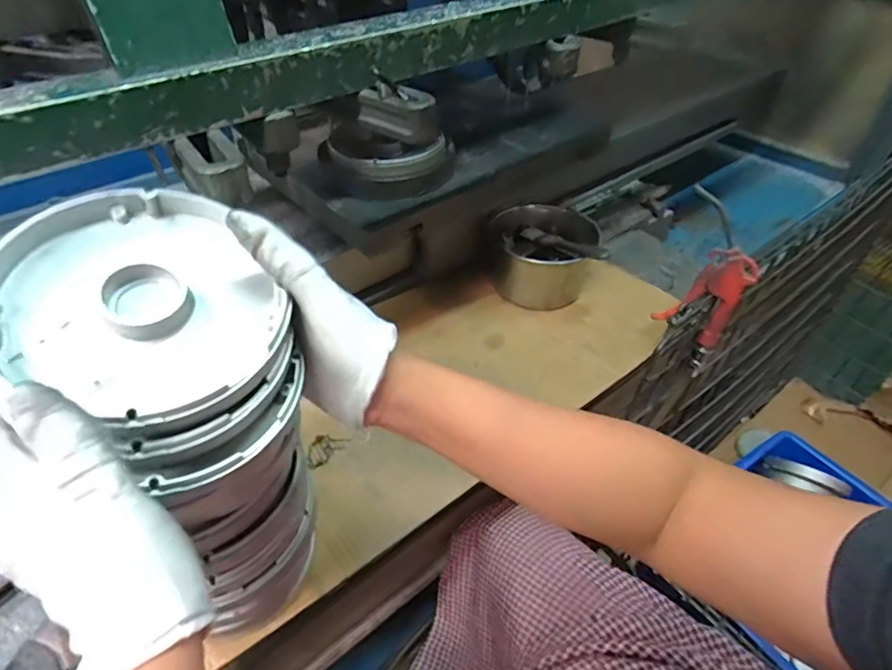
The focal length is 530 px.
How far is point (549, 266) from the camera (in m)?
0.703
